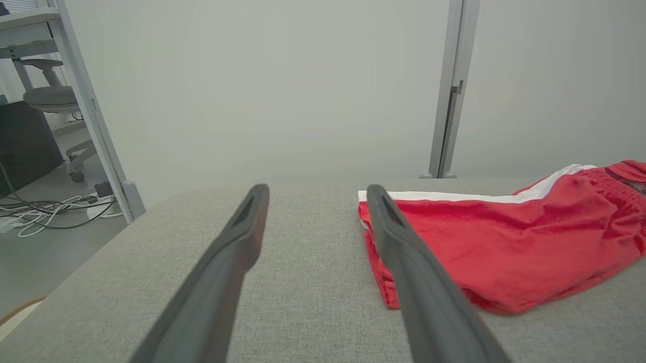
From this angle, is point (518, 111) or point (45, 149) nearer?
point (518, 111)

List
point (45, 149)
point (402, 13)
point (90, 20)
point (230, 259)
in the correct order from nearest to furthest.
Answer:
point (230, 259) → point (402, 13) → point (90, 20) → point (45, 149)

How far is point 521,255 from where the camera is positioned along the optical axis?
24.6 cm

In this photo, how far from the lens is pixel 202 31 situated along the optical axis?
0.628 metres

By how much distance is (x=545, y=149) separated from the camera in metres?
0.704

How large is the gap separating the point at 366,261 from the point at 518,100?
0.673 m

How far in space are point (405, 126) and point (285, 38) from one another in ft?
1.288

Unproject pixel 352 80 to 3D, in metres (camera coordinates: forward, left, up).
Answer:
(0.658, -0.078, 0.265)

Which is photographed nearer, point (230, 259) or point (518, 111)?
point (230, 259)

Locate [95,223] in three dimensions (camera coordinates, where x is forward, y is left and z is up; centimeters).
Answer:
(111.6, 101.9, -18.9)

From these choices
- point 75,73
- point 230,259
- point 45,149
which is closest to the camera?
point 230,259

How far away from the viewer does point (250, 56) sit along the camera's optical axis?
648mm

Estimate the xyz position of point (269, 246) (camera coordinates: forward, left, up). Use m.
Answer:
(0.313, 0.066, -0.080)

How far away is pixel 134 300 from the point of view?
25.7 centimetres

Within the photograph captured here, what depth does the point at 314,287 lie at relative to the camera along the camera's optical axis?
254 mm

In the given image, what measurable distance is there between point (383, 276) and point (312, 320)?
0.246 feet

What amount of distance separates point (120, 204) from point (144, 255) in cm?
88.6

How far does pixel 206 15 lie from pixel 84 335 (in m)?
0.680

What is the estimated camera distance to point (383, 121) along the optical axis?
27.58 inches

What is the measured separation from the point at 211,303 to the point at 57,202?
1.824 meters

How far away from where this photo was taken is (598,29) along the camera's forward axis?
0.557 metres

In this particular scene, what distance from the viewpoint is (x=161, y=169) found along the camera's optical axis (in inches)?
32.48

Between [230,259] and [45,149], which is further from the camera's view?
[45,149]
